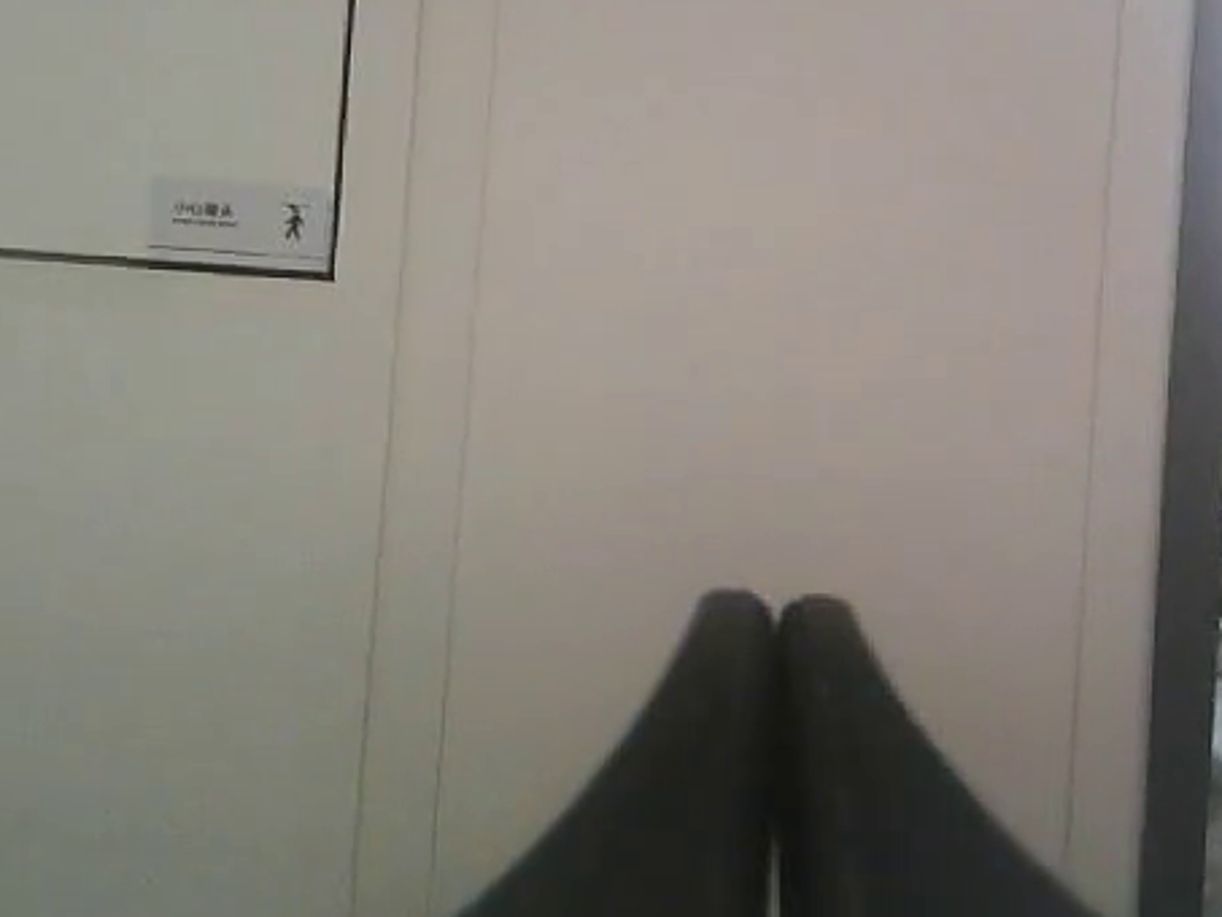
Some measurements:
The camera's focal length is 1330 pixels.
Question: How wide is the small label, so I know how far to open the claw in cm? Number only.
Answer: 4.4

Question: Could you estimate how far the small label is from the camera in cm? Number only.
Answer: 77.7

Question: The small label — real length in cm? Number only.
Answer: 10.1

